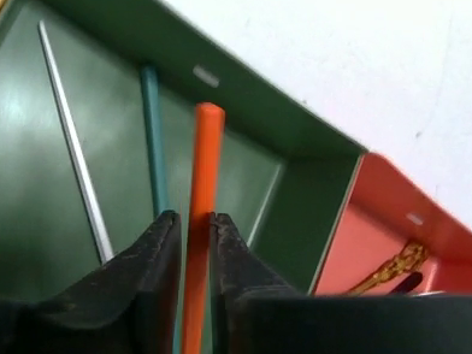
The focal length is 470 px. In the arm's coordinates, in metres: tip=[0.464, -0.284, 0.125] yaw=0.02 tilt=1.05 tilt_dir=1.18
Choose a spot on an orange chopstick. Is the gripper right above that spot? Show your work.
Orange chopstick: at (211, 117)
Spot straight below the gripper: (191, 222)
Error right in the picture ≈ -0.002 m
Error up in the picture ≈ 0.032 m
Picture right, in the arm's axes = (cos(yaw), sin(yaw)) = (cos(0.02), sin(0.02)) = (1.000, 0.020)
Picture up, in the arm's axes = (-sin(yaw), cos(yaw)) = (-0.020, 1.000)
Move = error right × picture right + error up × picture up = -0.002 × (1.000, 0.020) + 0.032 × (-0.020, 1.000) = (-0.003, 0.032) m
Goal = tip + move = (0.464, -0.284) + (-0.003, 0.032) = (0.461, -0.252) m
Distance to move = √((-0.003)² + 0.032²) = 0.032 m
Lined up (within 0.02 m)? 0.032 ≥ 0.02, so no
